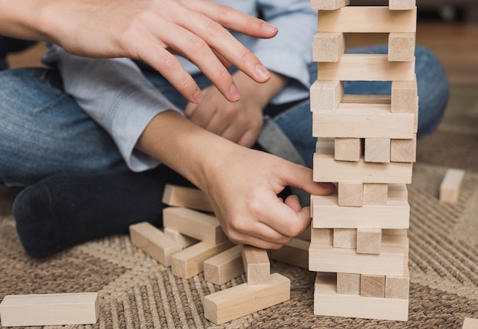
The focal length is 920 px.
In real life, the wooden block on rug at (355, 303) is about 2.9 inches long.
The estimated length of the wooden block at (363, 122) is 2.9 inches.
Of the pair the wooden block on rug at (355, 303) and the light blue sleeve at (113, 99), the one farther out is the light blue sleeve.
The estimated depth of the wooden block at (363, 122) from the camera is 26.2 inches.
